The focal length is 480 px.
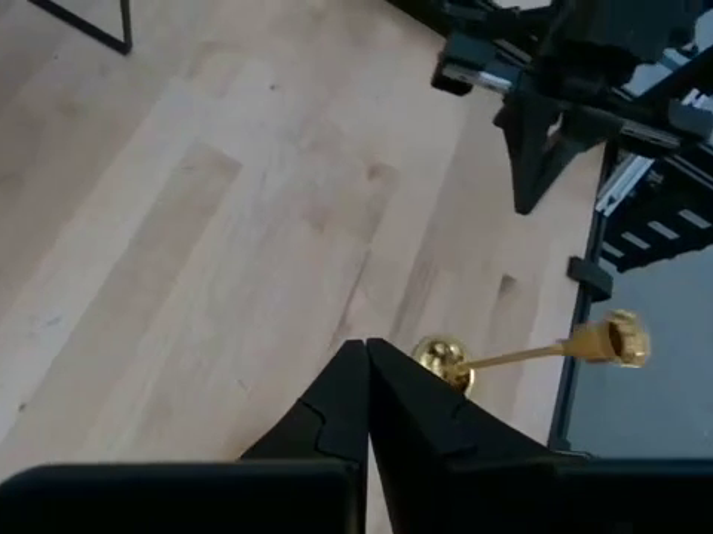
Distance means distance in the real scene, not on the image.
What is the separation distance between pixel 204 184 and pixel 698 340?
1870 millimetres

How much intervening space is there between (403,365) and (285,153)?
39.2 cm

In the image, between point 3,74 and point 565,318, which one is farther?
point 565,318

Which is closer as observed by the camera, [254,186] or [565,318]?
[254,186]

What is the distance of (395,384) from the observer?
81 millimetres

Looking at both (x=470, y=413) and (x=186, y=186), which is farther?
(x=186, y=186)

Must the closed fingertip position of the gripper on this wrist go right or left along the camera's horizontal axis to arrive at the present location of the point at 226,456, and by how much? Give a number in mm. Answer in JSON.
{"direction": "left", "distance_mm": 100}

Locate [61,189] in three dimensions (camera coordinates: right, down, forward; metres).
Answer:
(-0.237, -0.063, 0.366)

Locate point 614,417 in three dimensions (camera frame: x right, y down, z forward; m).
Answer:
(0.767, 0.452, 1.496)

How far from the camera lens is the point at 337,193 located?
1.516 feet

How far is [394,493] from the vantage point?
3.22 inches

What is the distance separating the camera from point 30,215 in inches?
13.82

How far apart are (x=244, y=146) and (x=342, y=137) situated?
0.102m

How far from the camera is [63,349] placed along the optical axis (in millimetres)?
333

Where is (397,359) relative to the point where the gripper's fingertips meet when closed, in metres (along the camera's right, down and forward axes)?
(0.007, -0.002, -0.017)

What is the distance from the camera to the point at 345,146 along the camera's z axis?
1.581ft

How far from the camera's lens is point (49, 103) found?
0.382 meters

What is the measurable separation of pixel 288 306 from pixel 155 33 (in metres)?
0.288

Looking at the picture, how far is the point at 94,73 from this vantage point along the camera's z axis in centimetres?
40.4

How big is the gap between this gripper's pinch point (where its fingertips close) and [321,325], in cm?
30.9

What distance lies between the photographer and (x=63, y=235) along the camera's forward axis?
1.169ft

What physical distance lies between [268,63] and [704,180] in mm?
579

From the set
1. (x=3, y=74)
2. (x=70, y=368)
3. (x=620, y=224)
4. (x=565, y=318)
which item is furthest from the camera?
(x=620, y=224)

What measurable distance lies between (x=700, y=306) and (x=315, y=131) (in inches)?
71.59

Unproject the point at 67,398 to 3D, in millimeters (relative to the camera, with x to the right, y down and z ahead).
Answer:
(-208, 94, 326)

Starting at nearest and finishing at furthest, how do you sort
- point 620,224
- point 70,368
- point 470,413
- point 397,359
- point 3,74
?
point 470,413 < point 397,359 < point 70,368 < point 3,74 < point 620,224

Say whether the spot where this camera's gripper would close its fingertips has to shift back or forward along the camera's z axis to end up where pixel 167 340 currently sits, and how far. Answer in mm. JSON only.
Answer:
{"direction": "forward", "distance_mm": 254}
